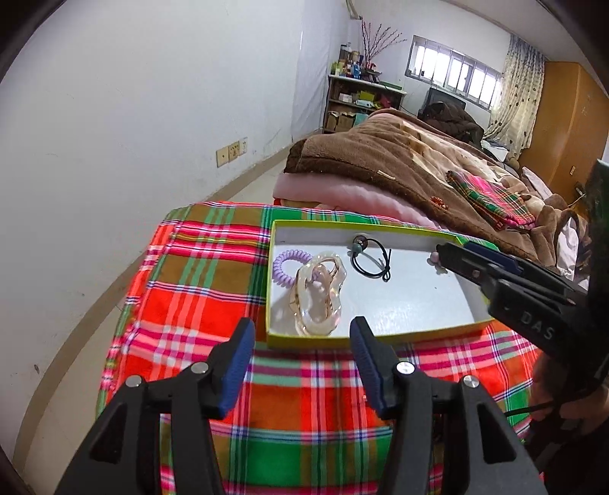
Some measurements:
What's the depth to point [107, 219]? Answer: 594 mm
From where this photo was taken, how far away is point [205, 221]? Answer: 314 mm
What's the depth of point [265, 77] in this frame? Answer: 1010 mm
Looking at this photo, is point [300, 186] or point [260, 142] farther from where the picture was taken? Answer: Point [260, 142]
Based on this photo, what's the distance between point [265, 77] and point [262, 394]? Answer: 1436 mm
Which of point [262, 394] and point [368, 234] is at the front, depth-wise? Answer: Point [262, 394]
